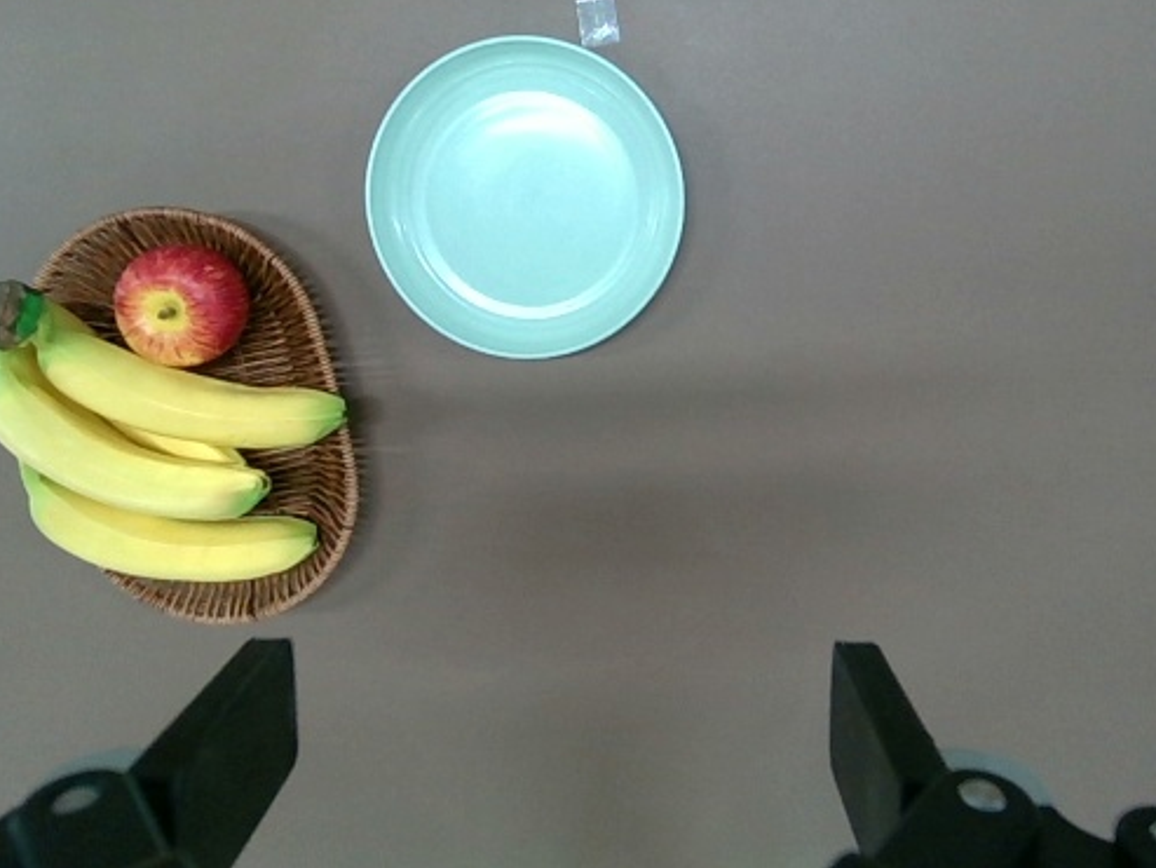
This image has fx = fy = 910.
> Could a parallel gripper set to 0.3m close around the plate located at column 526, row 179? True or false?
true
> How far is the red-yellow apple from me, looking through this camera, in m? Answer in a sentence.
From the viewpoint of this photo, the red-yellow apple is 0.541m away.
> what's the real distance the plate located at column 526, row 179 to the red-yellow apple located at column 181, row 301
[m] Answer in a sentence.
The estimated distance from the red-yellow apple located at column 181, row 301 to the plate located at column 526, row 179 is 0.220m.
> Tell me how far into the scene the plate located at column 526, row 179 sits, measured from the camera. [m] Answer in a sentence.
The depth at the plate located at column 526, row 179 is 0.578m.
